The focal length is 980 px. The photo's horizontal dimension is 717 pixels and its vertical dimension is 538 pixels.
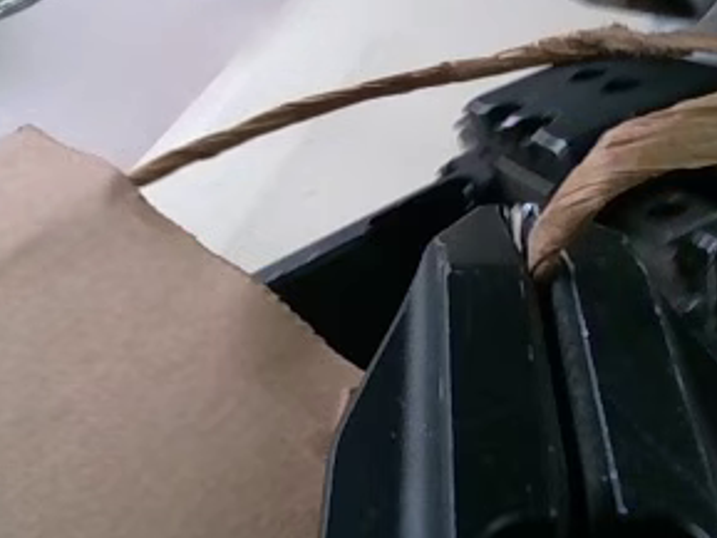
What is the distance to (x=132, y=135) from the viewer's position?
0.461 metres

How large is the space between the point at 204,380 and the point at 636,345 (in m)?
0.054

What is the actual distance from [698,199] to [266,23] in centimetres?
49.9

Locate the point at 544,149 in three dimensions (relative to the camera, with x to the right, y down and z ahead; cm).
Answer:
(2.4, -1.6, 12.9)

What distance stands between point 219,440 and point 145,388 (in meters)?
0.011

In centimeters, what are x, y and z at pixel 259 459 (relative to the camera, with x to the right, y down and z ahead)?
(-1.0, 1.9, 10.1)

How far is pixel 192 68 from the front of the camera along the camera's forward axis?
52.5 cm

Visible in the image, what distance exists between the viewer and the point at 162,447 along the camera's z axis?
0.336ft

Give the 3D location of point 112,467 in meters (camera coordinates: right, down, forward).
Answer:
(-0.024, 0.020, 0.101)

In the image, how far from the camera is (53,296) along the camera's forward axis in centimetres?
12.1

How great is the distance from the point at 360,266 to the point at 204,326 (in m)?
0.037

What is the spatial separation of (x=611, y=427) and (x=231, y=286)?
6.7cm

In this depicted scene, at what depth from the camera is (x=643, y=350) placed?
69 millimetres

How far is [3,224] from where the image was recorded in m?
0.132

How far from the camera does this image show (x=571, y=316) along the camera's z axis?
0.237 ft

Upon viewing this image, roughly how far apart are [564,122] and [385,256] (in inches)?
1.37

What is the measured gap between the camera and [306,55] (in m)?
0.551

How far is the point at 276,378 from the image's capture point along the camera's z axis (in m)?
0.111
